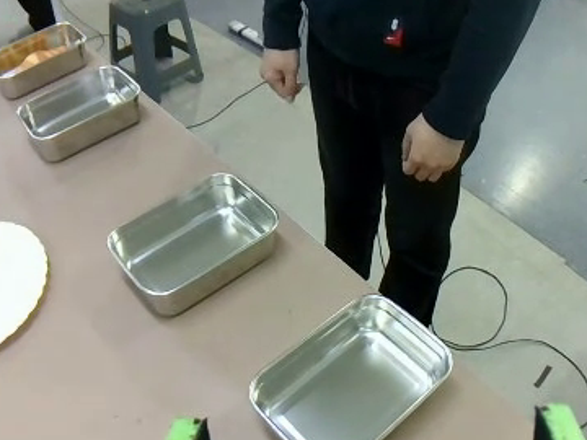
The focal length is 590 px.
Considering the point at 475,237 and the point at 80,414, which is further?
the point at 475,237

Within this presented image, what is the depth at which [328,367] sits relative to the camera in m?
0.61

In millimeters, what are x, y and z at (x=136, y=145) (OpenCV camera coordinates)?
(-240, -114, 877)

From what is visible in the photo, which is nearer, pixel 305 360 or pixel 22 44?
pixel 305 360

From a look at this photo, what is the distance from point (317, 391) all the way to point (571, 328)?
1331 millimetres

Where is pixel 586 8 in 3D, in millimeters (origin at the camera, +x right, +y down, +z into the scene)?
(1805, -1366, 3238)

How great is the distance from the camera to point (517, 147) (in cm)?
225.6

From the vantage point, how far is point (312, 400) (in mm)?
586

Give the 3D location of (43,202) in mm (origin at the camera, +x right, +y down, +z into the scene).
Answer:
(-359, -29, 797)

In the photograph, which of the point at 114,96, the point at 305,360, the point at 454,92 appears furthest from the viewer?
the point at 114,96

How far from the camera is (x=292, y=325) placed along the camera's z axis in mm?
652

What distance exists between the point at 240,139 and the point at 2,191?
1.55m

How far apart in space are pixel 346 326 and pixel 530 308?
4.192 feet

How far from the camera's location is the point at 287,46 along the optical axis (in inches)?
40.33

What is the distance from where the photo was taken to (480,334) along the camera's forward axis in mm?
1637

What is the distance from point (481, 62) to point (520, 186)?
144.7cm

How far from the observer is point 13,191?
0.82 metres

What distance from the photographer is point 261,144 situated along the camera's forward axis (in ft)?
7.57

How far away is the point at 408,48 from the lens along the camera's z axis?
0.86 meters

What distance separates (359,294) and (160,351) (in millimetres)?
237

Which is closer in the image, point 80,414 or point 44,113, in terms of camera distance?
point 80,414

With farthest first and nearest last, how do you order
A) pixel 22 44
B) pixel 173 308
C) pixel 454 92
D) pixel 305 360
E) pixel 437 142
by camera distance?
pixel 22 44 → pixel 437 142 → pixel 454 92 → pixel 173 308 → pixel 305 360

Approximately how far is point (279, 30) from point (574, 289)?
130.4 cm
